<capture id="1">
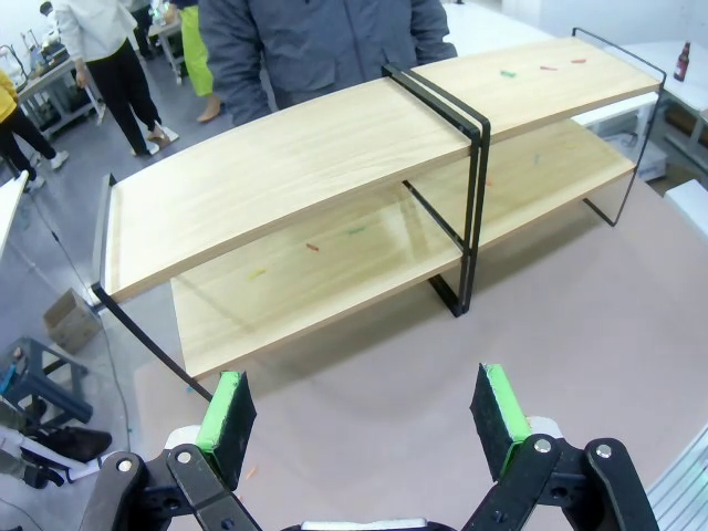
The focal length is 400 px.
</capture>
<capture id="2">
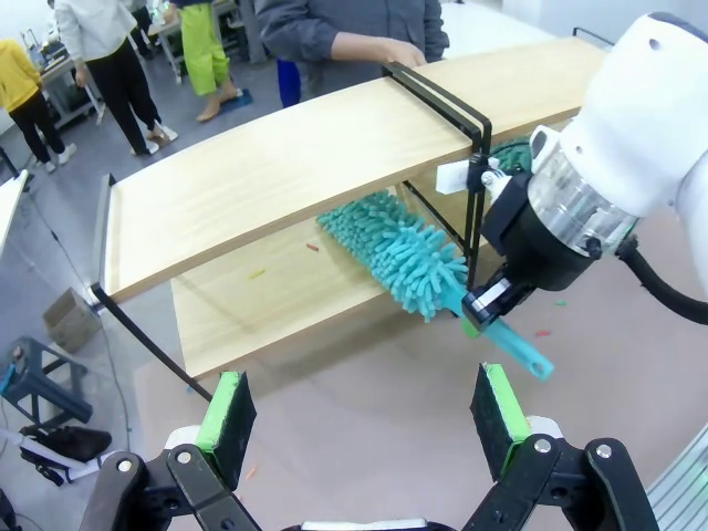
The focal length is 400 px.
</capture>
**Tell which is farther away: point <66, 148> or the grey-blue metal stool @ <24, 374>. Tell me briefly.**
Point <66, 148>, by depth.

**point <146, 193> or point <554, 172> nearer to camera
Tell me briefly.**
Going with point <554, 172>.

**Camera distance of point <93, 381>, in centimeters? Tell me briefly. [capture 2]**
It's roughly 135.8 cm from the lens.

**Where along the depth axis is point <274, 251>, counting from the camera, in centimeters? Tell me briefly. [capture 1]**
About 58.1 cm.

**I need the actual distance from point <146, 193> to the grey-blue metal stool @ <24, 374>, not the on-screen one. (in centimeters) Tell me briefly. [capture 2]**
About 111.5 cm.

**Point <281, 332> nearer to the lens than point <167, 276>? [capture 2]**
no

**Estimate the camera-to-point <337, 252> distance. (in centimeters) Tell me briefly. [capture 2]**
Around 56.1 cm.

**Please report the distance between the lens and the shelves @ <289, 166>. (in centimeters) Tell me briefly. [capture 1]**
40.6 cm.

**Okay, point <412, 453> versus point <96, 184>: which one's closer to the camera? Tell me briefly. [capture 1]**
Point <412, 453> is in front.

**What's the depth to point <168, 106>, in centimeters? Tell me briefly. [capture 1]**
Maybe 270.0 cm.

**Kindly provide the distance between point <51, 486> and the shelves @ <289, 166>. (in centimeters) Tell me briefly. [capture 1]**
Roughly 166.9 cm.

